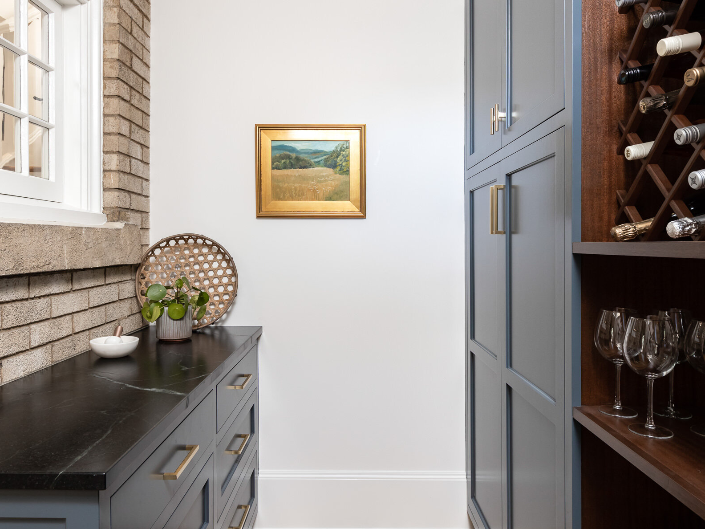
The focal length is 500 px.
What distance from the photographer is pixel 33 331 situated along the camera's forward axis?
1426 mm

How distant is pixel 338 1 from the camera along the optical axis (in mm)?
2233

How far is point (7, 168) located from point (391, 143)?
1.48m

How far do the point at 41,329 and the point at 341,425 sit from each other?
1323 millimetres

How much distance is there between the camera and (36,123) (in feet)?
5.40

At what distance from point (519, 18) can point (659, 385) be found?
3.66 feet

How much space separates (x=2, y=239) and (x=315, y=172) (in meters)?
1.30

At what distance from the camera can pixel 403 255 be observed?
2271 mm

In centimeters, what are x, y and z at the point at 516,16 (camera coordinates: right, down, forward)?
(51, -77, 158)

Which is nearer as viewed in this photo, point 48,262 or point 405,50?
point 48,262

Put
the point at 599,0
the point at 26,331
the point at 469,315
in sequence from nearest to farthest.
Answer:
the point at 599,0 < the point at 26,331 < the point at 469,315

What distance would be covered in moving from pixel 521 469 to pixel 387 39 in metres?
1.81

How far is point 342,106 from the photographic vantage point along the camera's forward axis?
224 centimetres

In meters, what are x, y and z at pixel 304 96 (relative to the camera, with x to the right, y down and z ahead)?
(-0.22, -0.76, 2.24)

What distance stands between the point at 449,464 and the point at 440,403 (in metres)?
0.28

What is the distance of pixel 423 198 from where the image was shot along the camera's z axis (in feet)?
7.43

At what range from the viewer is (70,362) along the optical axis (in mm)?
1561

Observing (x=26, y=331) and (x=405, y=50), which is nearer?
(x=26, y=331)

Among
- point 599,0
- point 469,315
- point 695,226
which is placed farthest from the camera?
point 469,315

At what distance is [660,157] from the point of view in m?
1.16

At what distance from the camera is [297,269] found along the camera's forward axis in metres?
2.26

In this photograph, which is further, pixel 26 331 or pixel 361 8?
pixel 361 8

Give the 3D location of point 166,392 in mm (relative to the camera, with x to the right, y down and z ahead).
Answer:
(-467, 320, 1228)
